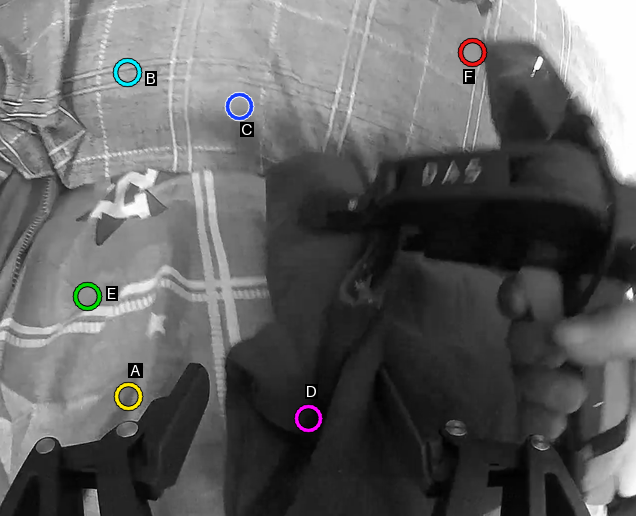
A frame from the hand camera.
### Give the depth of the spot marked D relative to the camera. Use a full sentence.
The photo places the spot marked D at a depth of 4.5 inches.

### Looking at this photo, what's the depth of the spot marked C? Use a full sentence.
The spot marked C is at a depth of 9.7 inches.

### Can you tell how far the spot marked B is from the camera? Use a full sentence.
From the lens, the spot marked B is about 8.0 inches away.

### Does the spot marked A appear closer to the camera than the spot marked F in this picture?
yes

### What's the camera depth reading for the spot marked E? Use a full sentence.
The camera sees the spot marked E at a depth of 6.2 inches.

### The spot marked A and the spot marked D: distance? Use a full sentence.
The actual distance between the spot marked A and the spot marked D is close to 3.6 inches.

